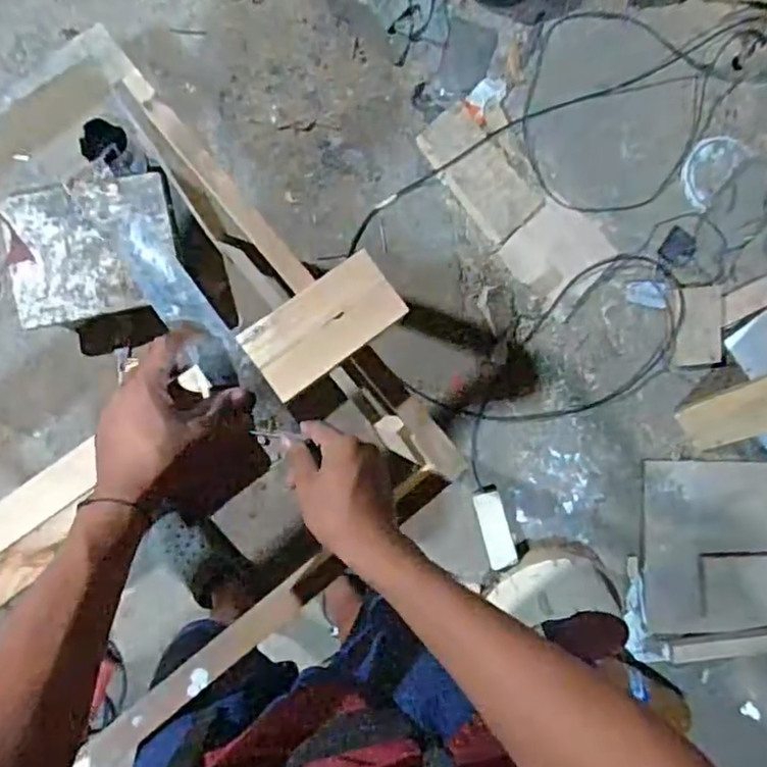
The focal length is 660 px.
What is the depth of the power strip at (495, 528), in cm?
139.6
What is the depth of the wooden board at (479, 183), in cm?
144.9
